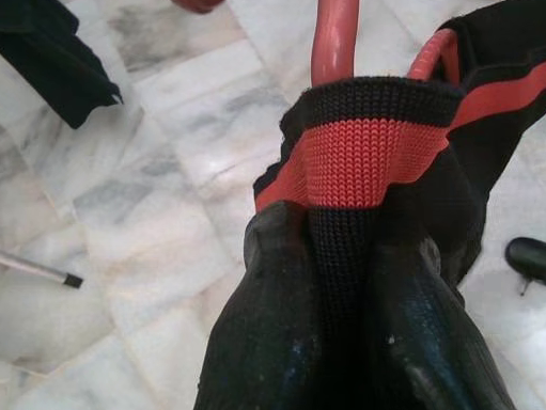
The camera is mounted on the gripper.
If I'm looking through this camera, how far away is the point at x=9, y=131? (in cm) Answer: Approximately 114.0 cm.
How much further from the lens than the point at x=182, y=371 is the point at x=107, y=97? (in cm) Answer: Approximately 17.3 cm.
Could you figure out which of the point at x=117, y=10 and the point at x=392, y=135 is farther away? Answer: The point at x=117, y=10.
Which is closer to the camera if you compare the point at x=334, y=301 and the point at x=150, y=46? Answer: The point at x=334, y=301.
